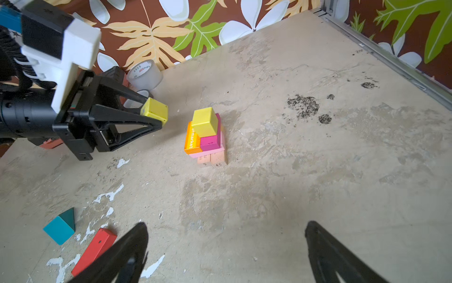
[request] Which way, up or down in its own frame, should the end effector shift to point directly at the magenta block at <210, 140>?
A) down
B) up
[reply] A
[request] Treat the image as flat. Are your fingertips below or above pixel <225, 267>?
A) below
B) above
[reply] B
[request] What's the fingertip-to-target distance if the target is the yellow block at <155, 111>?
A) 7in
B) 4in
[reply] A
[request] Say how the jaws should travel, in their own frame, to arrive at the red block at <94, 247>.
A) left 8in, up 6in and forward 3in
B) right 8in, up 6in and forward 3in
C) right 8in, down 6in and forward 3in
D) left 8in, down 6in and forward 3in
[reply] D
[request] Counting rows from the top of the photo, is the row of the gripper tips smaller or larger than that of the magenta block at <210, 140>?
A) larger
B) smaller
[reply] A
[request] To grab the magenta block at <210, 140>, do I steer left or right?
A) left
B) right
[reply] A
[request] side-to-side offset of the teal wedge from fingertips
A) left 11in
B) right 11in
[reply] A
